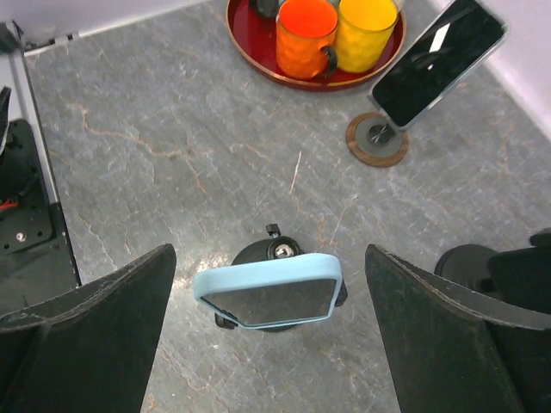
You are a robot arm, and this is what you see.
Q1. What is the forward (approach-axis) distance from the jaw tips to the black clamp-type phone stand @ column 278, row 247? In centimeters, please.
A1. 15.2 cm.

